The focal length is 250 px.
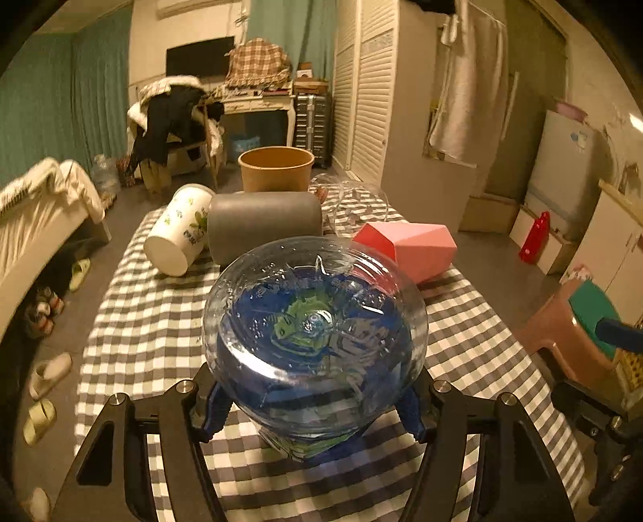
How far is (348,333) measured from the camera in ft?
0.228

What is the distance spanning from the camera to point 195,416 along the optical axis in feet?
0.210

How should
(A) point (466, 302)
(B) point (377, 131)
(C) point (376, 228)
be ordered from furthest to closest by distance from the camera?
(B) point (377, 131), (A) point (466, 302), (C) point (376, 228)

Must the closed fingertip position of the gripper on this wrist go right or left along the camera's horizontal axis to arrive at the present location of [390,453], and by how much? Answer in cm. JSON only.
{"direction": "right", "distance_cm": 4.9}

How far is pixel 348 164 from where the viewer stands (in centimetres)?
182.2

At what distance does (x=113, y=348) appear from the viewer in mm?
155

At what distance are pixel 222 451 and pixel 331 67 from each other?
278.6 centimetres

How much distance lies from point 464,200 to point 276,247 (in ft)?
5.067

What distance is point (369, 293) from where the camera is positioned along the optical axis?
0.079 m

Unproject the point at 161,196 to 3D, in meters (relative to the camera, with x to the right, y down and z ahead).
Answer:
(-1.190, -0.620, 1.622)

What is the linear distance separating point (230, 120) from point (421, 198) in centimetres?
202.8

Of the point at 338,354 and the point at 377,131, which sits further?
the point at 377,131

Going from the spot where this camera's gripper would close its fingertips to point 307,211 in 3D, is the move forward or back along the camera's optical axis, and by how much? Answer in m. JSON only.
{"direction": "forward", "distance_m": 0.084}

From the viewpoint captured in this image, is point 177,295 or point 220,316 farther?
point 177,295

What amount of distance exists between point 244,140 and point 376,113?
136.7 centimetres

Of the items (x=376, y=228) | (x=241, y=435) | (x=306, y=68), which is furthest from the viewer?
(x=306, y=68)

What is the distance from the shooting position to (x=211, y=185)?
1.778 metres

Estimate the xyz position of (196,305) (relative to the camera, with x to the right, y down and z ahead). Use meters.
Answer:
(-0.102, 0.027, 0.201)

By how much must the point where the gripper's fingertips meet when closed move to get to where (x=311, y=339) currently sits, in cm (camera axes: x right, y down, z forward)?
(0.0, -1.7, -6.2)

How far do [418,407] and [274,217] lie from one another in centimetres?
18.1

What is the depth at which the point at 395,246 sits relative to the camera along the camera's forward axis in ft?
0.580

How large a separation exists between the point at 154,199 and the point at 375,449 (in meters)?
2.144

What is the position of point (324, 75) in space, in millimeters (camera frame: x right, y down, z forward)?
(128, -2000, 1882)

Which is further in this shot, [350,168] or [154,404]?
[350,168]

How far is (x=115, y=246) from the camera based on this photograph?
3.767ft

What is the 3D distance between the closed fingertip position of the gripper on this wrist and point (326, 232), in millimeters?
186

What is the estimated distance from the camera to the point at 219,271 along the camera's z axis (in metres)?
0.237
